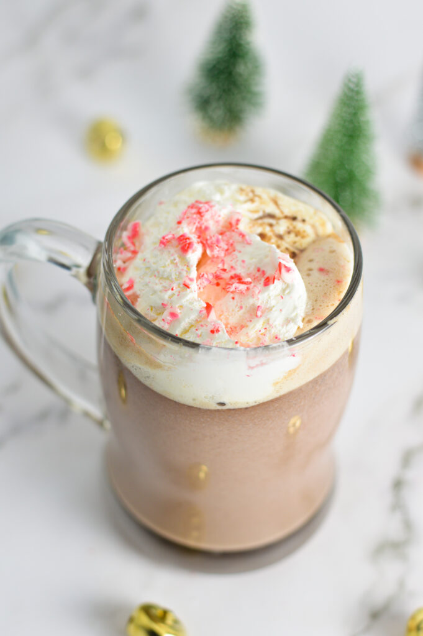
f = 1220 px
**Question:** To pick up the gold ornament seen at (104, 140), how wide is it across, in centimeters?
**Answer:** 1.6 centimeters

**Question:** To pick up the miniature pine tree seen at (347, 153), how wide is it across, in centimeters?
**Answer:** 2.6 centimeters

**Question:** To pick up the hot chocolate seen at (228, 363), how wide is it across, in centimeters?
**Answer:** 7.7 centimeters

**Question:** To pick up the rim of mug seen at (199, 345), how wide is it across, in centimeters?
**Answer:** 7.6 centimeters

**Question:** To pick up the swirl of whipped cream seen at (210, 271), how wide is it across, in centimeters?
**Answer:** 5.7 centimeters

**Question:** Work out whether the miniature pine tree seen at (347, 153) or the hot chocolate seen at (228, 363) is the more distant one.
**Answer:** the miniature pine tree

